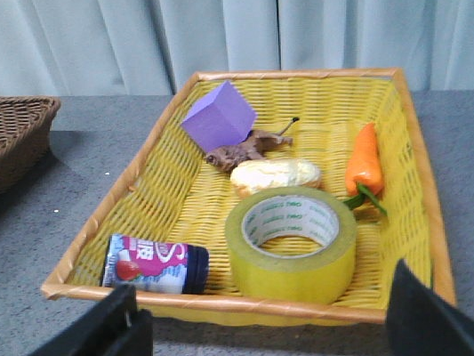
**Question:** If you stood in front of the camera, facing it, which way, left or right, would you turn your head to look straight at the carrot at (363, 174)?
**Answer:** left

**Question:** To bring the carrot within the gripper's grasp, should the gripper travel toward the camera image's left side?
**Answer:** no

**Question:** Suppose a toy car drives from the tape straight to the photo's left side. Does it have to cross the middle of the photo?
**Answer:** yes

